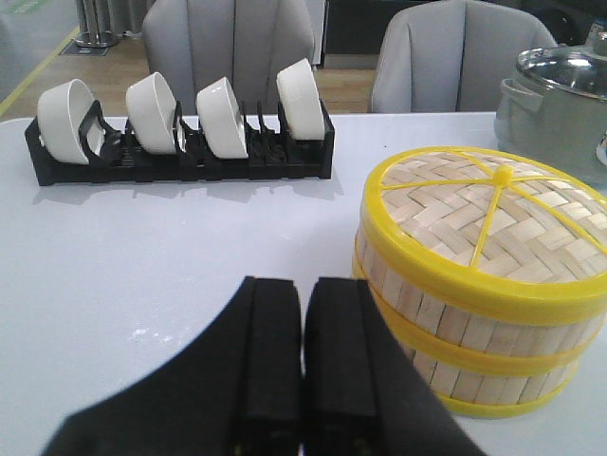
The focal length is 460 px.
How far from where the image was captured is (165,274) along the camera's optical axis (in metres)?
0.508

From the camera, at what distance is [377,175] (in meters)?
0.431

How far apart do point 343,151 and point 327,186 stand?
0.118 m

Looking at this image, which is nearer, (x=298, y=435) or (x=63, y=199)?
(x=298, y=435)

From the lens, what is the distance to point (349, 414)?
0.072 metres

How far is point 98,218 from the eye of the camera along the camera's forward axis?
0.583 m

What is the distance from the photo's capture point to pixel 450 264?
333mm

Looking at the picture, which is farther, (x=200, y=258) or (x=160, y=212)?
(x=160, y=212)

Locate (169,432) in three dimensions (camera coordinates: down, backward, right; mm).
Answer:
(30, -62, -18)

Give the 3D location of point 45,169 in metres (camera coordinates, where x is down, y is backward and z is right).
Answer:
(-0.050, -0.623, -0.343)

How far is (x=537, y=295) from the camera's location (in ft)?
1.026

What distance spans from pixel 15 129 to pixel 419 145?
26.39 inches

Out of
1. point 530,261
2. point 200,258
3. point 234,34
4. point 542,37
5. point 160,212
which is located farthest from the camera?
point 234,34

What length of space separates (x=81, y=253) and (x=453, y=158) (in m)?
0.416

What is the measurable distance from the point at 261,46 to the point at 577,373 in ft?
4.112

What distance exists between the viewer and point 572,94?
648mm

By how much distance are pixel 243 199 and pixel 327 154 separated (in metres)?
0.141

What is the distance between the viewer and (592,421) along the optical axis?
0.391 m

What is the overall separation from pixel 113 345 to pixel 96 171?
29.3 centimetres

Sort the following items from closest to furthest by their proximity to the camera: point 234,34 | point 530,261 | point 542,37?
1. point 530,261
2. point 542,37
3. point 234,34

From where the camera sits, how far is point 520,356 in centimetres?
34.7

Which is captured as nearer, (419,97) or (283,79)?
(283,79)

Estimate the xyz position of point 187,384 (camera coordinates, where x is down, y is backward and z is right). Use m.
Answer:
(0.027, -0.072, -0.018)
